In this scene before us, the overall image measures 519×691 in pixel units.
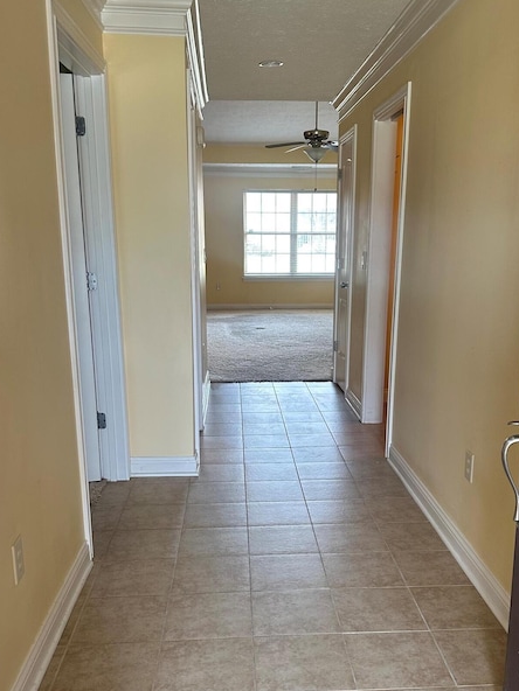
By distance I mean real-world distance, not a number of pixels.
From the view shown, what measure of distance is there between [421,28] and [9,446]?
2781 millimetres

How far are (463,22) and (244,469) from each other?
2.48m

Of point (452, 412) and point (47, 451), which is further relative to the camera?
point (452, 412)

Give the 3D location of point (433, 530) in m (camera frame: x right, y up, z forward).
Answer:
(0.82, -0.87, 2.99)

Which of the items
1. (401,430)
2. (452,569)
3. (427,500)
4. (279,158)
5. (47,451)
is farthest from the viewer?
(279,158)

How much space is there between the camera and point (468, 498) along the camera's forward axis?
264 centimetres

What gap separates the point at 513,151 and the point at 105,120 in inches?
78.9

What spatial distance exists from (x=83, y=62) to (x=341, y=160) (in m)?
3.08

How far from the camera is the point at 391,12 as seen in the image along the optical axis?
3.34m

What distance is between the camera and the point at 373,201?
14.8ft

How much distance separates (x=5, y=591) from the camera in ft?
5.79

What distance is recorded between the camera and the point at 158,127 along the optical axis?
3475 millimetres

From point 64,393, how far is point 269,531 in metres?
1.16

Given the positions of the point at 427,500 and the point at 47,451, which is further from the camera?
the point at 427,500

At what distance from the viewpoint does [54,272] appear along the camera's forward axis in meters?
2.35

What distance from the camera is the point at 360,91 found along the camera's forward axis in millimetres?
4837

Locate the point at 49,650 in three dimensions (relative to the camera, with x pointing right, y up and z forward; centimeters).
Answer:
(-68, -99, 209)

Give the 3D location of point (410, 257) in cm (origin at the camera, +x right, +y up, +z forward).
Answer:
(82, 47, 356)

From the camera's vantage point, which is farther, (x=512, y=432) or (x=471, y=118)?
(x=471, y=118)

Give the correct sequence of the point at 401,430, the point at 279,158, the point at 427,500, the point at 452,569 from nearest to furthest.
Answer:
the point at 452,569, the point at 427,500, the point at 401,430, the point at 279,158

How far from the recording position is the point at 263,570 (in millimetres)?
2642

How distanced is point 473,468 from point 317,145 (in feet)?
17.1

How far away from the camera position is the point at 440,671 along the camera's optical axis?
1979mm
